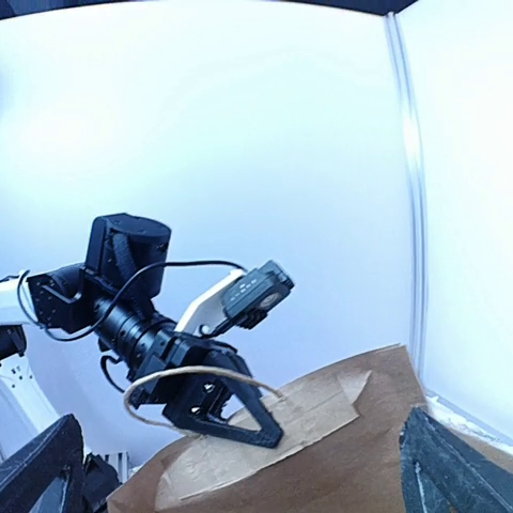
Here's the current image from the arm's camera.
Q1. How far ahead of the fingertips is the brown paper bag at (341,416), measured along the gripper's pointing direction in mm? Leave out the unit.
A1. 92

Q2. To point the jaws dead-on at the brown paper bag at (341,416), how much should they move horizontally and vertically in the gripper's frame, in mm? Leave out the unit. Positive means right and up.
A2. [+68, -109]

